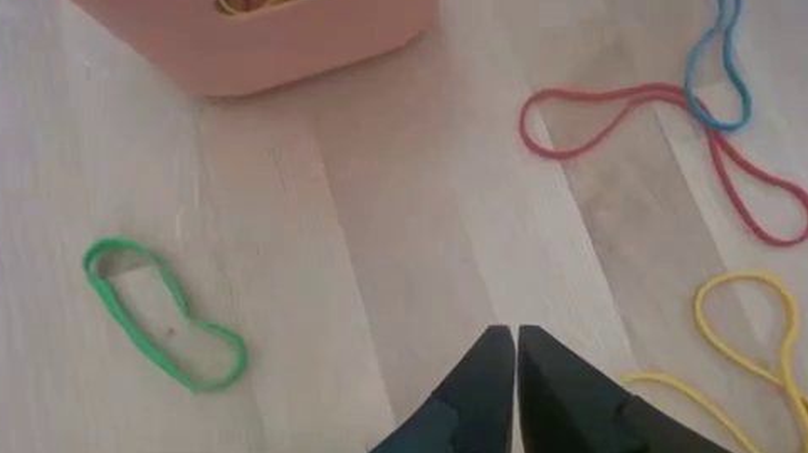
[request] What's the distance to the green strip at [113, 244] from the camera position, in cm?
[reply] ~21.2 centimetres
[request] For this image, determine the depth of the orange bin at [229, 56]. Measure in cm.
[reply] ~19.6 centimetres
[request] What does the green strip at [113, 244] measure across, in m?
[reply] ~0.025 metres
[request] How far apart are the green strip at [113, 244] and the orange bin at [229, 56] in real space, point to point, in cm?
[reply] ~8.6 centimetres
